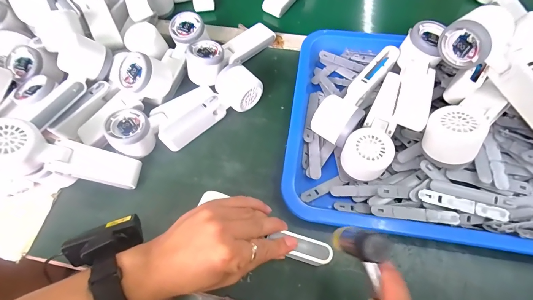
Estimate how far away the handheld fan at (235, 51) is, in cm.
45.6
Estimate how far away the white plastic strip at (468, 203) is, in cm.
31.6
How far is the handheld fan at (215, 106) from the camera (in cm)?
40.7
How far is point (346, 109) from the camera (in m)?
0.364
